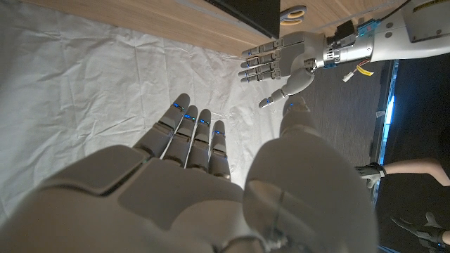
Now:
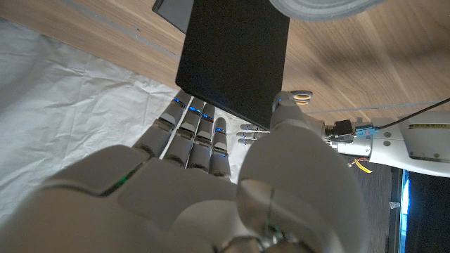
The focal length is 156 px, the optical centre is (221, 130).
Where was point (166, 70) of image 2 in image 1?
[147, 13]
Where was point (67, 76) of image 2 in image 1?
[44, 43]
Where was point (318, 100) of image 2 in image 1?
[311, 15]
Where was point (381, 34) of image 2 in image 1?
out of view
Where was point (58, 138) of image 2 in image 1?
[63, 110]
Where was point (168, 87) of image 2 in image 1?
[152, 36]
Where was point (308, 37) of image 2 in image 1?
out of view
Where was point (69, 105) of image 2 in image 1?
[60, 75]
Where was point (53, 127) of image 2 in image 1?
[54, 100]
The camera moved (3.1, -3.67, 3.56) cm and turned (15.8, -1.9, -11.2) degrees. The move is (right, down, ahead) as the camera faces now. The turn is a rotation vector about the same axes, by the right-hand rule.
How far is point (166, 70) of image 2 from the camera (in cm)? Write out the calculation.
Same point in image 1: (147, 13)
Lens distortion: small, but non-square pixels can throw off triangulation
Depth by eye ≈ 52.4 cm
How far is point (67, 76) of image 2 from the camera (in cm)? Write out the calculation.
Same point in image 1: (44, 43)
Lens distortion: small, but non-square pixels can throw off triangulation
Depth by eye ≈ 49.4 cm
